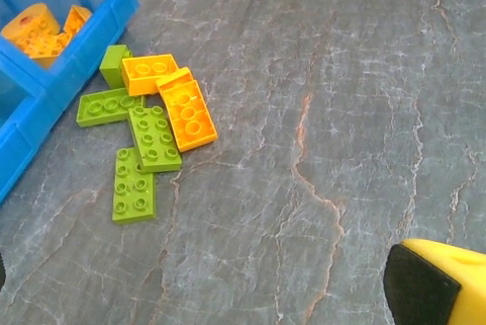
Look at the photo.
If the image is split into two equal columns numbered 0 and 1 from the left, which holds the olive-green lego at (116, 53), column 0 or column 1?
column 0
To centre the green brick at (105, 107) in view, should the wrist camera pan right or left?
left
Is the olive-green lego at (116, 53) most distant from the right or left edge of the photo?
right
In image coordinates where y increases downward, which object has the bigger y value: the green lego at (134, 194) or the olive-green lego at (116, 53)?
the green lego
